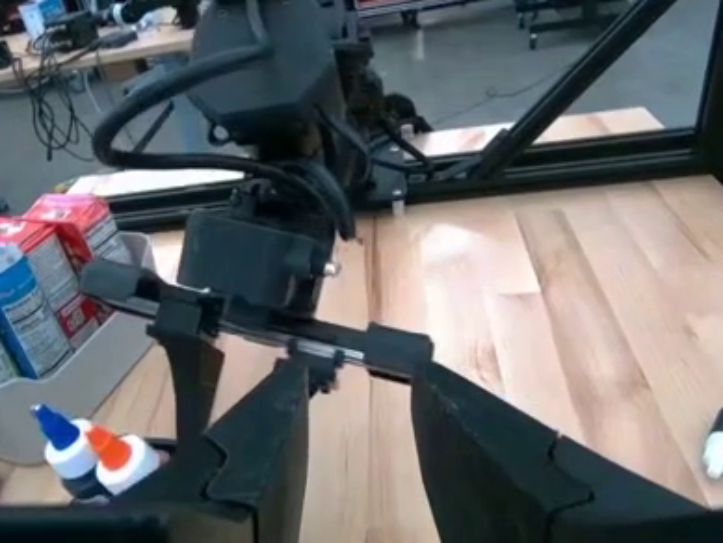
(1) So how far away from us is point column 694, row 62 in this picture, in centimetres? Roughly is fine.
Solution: Roughly 321cm from the viewpoint.
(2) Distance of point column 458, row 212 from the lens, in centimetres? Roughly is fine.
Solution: Depth: 63cm.
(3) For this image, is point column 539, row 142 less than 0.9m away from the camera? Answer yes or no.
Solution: yes
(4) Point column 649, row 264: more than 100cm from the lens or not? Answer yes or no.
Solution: no
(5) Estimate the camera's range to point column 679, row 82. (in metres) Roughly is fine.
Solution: About 3.03m.
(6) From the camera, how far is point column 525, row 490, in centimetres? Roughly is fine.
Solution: Somewhere near 6cm.
